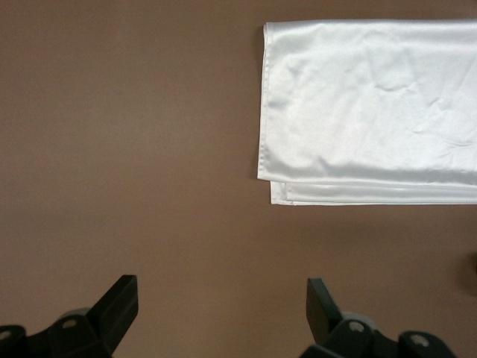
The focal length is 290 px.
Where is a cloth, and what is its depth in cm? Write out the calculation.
Location: (368, 117)
Edge pixels: (367, 20), (367, 203)
Span in pixels = 203 − 20 = 183 px
Physical span ≈ 35.8 cm
Depth = focal length × physical span / span in pixels = 290 × 35.8 / 183 = 56.7 cm
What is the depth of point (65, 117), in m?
0.595
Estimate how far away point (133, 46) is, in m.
0.579
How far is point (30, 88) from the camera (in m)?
0.591
